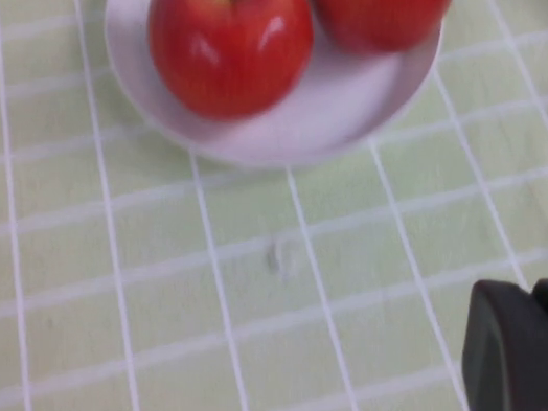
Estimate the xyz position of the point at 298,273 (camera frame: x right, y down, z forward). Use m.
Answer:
(0.012, 0.034, 0.317)

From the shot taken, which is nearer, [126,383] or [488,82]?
[126,383]

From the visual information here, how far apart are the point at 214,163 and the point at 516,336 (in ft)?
0.87

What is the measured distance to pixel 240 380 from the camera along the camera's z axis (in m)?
0.30

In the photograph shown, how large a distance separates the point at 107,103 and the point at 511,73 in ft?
0.75

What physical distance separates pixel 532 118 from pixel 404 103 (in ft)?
0.24

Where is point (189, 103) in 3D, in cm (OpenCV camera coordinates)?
(-4.1, -5.0, 31.1)

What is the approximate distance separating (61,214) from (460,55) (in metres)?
0.24

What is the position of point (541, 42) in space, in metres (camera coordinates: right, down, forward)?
(0.153, -0.094, 0.366)

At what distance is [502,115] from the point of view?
0.35 meters

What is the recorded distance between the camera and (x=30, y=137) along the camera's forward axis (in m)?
0.35

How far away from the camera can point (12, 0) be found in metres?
0.39

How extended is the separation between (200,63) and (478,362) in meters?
0.21

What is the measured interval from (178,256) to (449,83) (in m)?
0.18

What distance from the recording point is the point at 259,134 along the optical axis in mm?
343

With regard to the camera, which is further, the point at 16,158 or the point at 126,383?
the point at 16,158

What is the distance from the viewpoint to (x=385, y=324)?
30.5 centimetres

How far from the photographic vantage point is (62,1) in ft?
1.26

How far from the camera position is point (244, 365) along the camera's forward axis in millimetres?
300

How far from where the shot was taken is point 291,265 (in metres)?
0.32

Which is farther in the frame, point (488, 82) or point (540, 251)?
point (488, 82)
